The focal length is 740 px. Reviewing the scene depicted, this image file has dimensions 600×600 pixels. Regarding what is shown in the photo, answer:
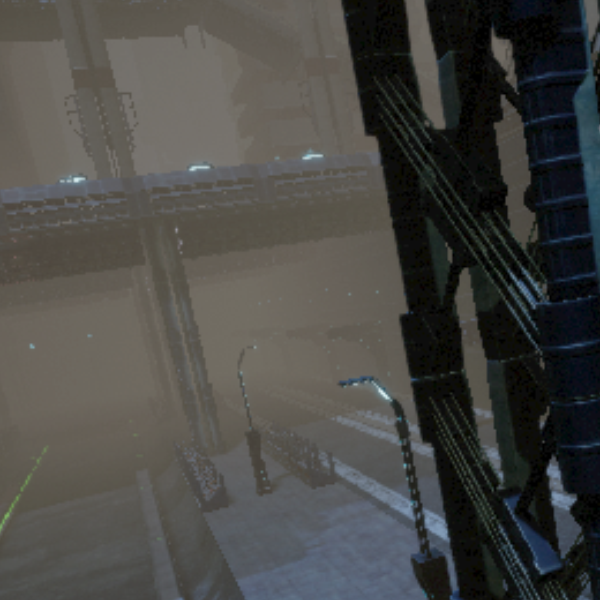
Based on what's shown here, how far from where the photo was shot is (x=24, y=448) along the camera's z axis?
6233 centimetres

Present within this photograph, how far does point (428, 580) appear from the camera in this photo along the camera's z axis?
37.5 feet

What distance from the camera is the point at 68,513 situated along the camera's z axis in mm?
37753

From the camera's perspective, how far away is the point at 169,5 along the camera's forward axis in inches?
2058

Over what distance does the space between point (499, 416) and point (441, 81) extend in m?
3.39

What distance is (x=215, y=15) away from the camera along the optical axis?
53.9 meters

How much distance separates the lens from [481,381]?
36297 mm

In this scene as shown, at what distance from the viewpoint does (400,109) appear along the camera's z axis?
6.81 metres

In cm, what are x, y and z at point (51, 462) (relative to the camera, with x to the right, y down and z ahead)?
(-1705, 1194, 5572)

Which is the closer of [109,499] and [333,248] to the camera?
[109,499]

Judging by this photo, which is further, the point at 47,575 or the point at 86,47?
the point at 86,47

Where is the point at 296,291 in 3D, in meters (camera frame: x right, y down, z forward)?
(0.17, -0.39, 71.00)

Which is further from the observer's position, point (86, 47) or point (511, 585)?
point (86, 47)

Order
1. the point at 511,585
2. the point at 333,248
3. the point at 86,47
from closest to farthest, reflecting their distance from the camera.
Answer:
the point at 511,585 → the point at 86,47 → the point at 333,248

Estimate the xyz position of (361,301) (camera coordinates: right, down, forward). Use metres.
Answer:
(4.60, 0.28, 52.85)

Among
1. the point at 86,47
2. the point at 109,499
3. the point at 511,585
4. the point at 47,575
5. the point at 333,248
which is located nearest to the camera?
the point at 511,585

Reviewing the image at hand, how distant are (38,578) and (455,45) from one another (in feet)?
86.8

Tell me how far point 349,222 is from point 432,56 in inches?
1330

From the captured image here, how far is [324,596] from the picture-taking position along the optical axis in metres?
17.2

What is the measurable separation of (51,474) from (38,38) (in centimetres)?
2793

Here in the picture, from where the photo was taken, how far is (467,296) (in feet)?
117

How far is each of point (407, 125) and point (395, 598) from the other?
1268 centimetres

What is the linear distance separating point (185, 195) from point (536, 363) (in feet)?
107
